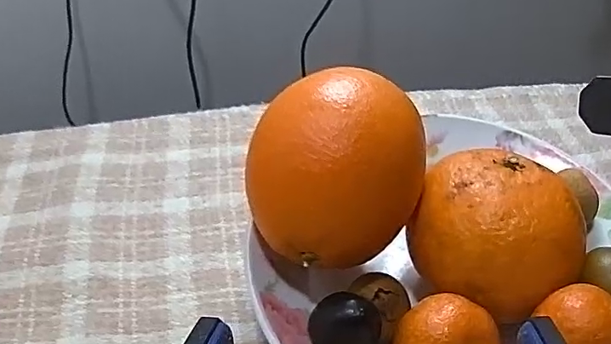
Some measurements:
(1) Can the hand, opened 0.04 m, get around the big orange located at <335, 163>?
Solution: no
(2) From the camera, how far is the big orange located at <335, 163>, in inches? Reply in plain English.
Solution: The depth of the big orange located at <335, 163> is 6.6 in.
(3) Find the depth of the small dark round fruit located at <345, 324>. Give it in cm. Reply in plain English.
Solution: The range from the camera to the small dark round fruit located at <345, 324> is 16.5 cm.
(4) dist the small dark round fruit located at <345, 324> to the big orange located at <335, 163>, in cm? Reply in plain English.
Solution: The actual distance between the small dark round fruit located at <345, 324> and the big orange located at <335, 163> is close to 5.2 cm.
